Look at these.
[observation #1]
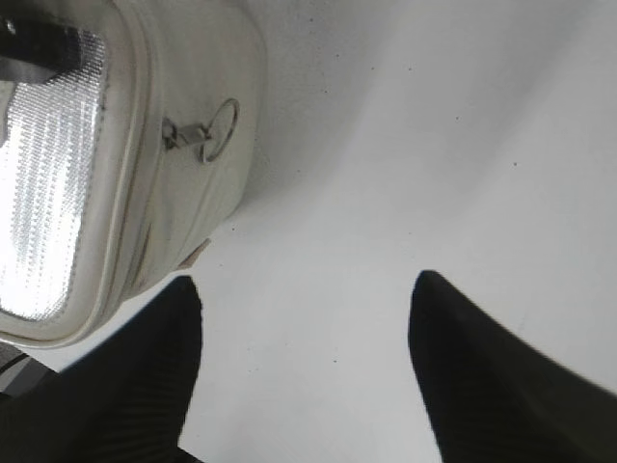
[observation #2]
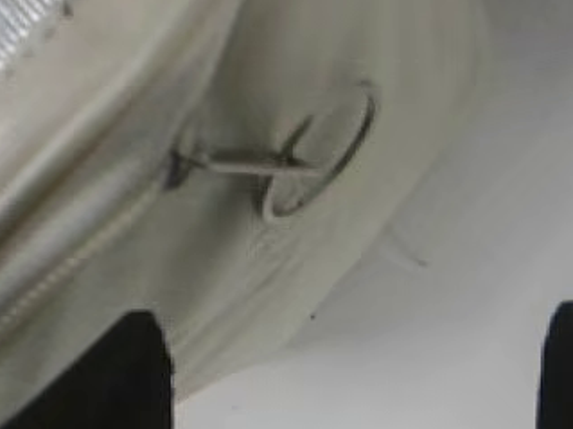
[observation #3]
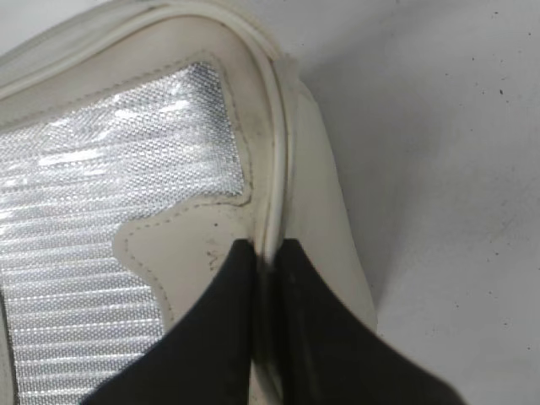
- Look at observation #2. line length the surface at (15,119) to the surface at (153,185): 1.8 cm
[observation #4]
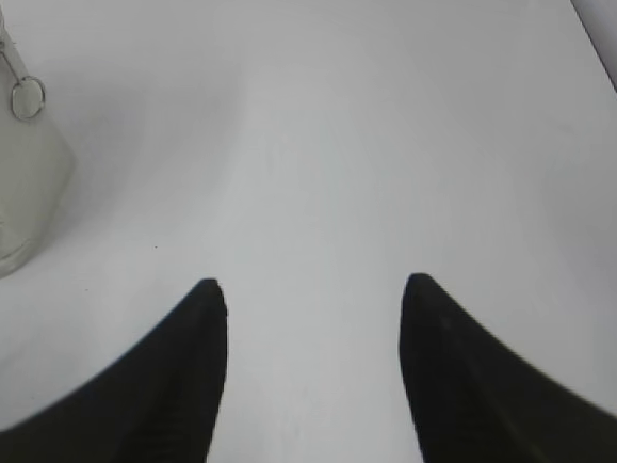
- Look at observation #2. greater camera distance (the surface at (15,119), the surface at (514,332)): The surface at (514,332)
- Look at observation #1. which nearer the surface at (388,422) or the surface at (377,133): The surface at (377,133)
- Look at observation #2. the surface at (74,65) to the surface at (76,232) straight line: 2.1 cm
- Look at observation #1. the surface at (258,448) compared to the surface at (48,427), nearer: The surface at (48,427)
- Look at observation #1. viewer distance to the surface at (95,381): 7.4 cm
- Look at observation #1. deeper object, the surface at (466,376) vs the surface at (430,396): The surface at (430,396)
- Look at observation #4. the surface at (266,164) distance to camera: 43.9 cm
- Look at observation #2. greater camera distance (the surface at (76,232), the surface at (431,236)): The surface at (431,236)
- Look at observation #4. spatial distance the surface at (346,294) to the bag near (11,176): 24.2 cm
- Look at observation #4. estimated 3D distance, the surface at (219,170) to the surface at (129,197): 7.5 cm
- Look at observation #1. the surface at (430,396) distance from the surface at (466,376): 2.4 cm
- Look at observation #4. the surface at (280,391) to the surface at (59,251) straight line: 20.1 cm
